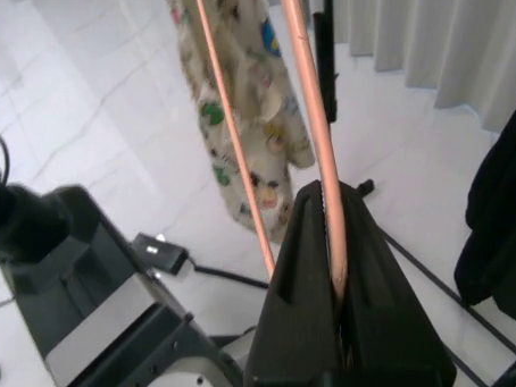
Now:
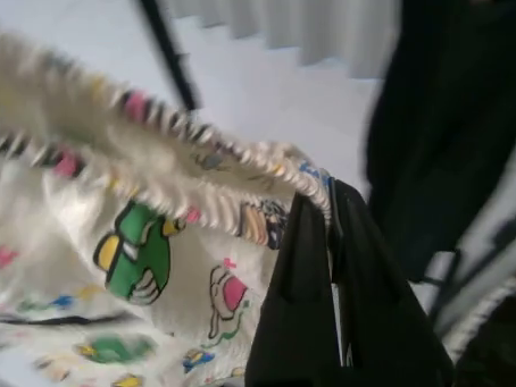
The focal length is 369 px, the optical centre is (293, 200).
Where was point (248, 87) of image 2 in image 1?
[379, 116]
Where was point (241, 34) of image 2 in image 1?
[386, 67]
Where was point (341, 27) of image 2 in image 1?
[487, 79]
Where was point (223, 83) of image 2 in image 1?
[357, 107]
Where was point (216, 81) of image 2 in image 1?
[352, 104]
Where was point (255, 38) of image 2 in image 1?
[398, 73]
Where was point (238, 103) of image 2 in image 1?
[366, 128]
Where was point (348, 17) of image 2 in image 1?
[497, 71]
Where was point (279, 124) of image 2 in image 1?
[399, 155]
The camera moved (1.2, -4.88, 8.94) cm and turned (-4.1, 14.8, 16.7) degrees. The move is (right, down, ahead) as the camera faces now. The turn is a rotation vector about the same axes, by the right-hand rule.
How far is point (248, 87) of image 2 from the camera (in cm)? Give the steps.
In image 1: (379, 116)
Lens distortion: small
Corrected for the turn = (379, 116) rotated by (4.1, -14.8, -16.7) degrees = (253, 82)
Disparity in x = 253 − 248 = 5 px, too small to triangulate
Estimated depth ≈ 151.1 cm
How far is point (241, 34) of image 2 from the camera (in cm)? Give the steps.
In image 1: (386, 67)
Lens distortion: small
Corrected for the turn = (386, 67) rotated by (4.1, -14.8, -16.7) degrees = (245, 31)
Disparity in x = 245 − 241 = 4 px, too small to triangulate
Estimated depth ≈ 164.5 cm
